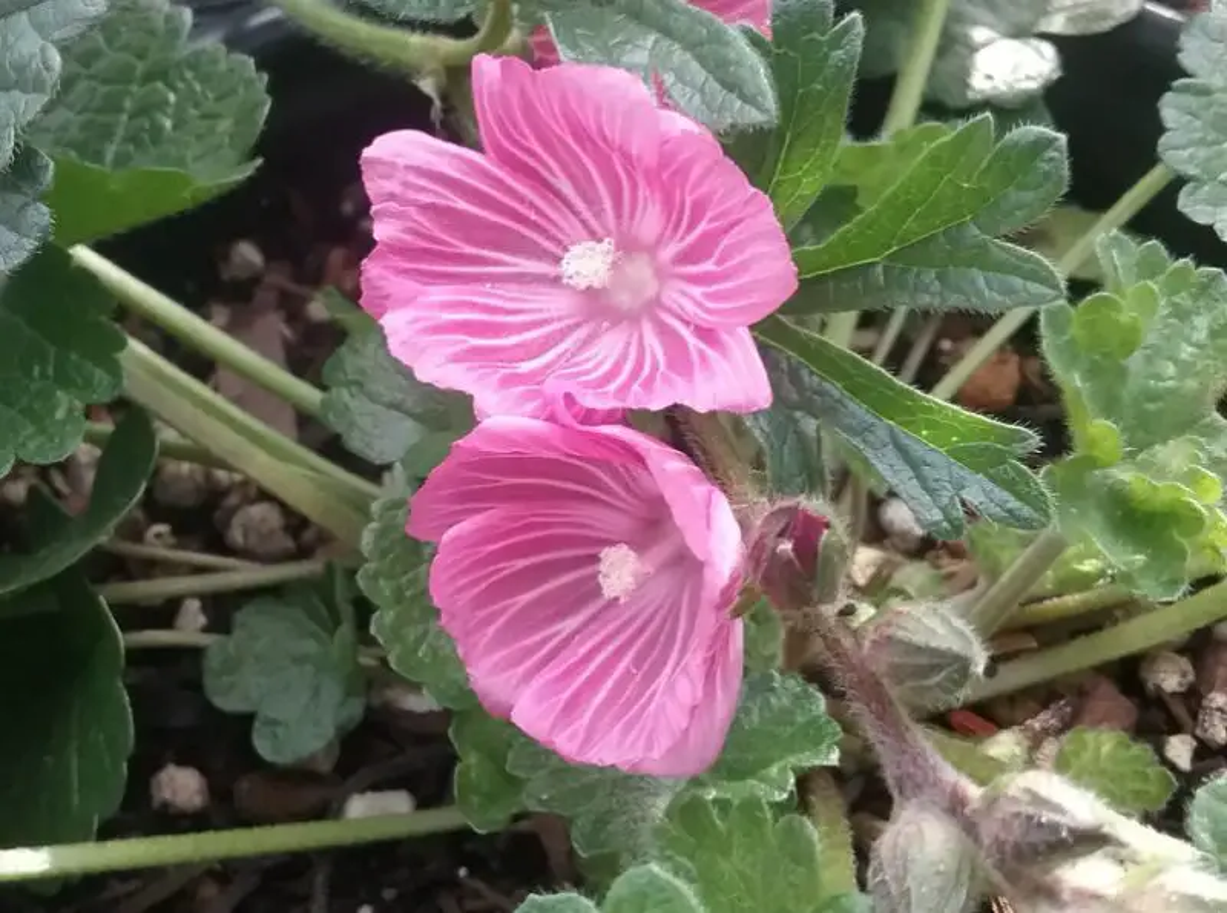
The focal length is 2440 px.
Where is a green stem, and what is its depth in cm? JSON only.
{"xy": [198, 333], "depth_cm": 27.6}
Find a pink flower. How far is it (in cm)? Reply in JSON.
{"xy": [574, 252], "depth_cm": 22.1}
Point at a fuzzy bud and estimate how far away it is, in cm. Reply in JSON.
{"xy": [927, 654], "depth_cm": 22.1}
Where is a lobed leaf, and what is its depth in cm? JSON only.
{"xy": [911, 435], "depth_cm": 22.0}
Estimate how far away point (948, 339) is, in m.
0.304
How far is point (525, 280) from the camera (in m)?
0.224
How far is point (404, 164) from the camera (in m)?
0.212
